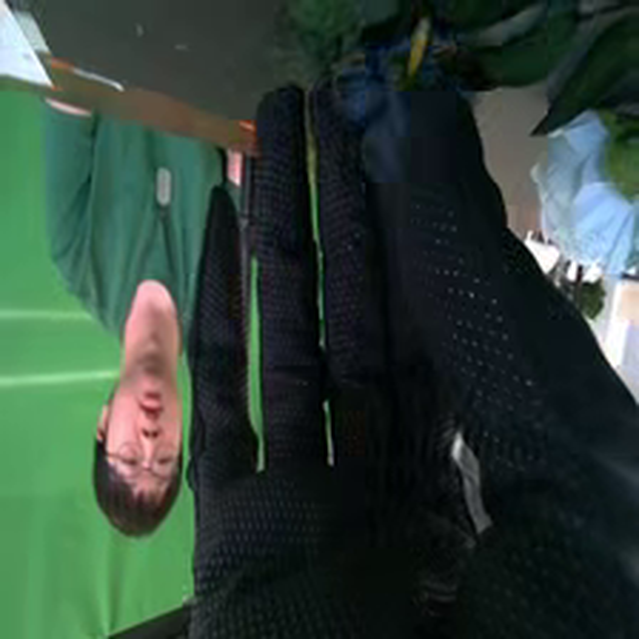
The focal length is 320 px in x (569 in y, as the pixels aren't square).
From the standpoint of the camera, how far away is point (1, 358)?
0.974 metres

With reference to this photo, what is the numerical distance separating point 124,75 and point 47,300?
1.126 meters

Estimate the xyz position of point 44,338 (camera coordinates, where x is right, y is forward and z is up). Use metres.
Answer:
(-0.891, 1.021, -0.037)

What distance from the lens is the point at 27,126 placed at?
951 millimetres

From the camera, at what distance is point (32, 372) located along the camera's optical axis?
1016mm

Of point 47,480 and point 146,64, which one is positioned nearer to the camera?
point 146,64

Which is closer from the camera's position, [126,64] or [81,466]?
[126,64]

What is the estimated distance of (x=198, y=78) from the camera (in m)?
0.170

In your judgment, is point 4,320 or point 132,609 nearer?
point 4,320

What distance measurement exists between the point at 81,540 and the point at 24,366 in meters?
0.397

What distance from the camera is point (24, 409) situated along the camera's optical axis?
101.6cm

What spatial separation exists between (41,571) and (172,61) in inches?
55.46

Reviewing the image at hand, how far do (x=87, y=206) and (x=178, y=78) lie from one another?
594mm

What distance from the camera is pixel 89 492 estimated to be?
114.0 cm

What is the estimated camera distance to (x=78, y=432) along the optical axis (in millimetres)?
1100

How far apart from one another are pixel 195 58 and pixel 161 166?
58.7cm

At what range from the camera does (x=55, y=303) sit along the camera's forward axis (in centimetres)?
102.7

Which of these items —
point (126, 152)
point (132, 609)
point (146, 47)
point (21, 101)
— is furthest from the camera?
point (132, 609)

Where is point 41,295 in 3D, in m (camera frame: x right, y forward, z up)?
(-0.887, 1.007, 0.040)

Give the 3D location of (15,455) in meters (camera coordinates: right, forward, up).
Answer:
(-0.976, 1.018, -0.246)

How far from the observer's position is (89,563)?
1.172 metres

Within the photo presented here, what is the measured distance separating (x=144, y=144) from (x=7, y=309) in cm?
70.3

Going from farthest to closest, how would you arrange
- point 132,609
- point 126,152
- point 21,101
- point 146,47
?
point 132,609 → point 21,101 → point 126,152 → point 146,47
